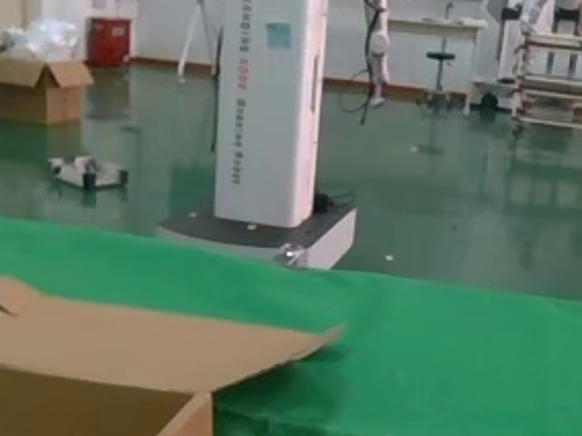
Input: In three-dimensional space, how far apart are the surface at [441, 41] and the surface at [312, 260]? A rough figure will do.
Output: About 458 centimeters.
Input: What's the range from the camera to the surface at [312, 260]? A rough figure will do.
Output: About 255 centimeters.
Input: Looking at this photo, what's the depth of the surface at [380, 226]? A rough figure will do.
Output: About 369 centimeters.
